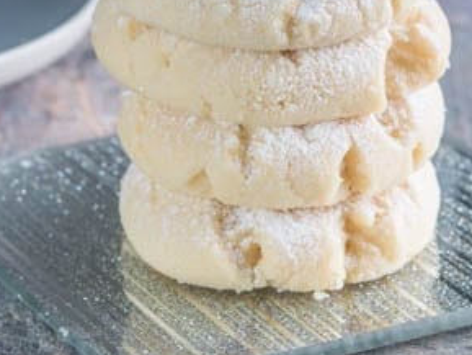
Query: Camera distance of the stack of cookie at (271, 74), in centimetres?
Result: 50.9
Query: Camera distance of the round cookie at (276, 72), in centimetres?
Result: 51.0
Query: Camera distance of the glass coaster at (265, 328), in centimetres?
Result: 51.4
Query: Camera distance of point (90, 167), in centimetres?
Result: 57.4
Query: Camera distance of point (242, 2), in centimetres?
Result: 50.4
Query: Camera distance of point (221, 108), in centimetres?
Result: 51.2
